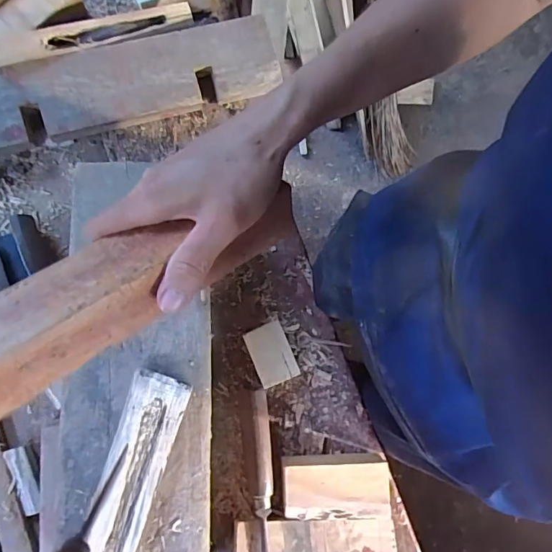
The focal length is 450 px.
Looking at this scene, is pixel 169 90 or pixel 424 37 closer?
pixel 424 37

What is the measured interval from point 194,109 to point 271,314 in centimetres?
31.7

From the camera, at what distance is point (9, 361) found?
0.703 ft

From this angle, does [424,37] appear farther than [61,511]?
No

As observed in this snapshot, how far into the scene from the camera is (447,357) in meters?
0.33

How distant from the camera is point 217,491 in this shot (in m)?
0.58

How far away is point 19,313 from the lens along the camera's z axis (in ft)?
0.75

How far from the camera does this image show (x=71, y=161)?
607mm

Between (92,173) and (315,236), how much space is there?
2.822ft

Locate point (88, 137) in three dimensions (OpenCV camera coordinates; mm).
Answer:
(-266, -197, 611)

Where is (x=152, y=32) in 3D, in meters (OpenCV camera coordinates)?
(-0.173, -0.341, 0.602)

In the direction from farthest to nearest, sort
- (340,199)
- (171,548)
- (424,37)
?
(340,199), (171,548), (424,37)

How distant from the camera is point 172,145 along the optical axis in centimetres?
63.3

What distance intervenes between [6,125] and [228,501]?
561 millimetres

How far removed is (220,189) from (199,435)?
1.003 feet

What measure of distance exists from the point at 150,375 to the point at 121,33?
488mm

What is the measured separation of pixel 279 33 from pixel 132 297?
1083 mm

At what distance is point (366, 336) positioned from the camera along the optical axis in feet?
1.28

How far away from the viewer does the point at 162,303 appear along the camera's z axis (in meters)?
0.25

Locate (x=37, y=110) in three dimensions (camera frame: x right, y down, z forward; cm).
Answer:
(-32.3, -22.4, 57.5)

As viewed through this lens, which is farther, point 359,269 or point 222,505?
point 222,505

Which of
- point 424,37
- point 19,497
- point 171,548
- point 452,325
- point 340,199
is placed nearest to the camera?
point 424,37

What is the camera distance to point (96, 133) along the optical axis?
2.000ft
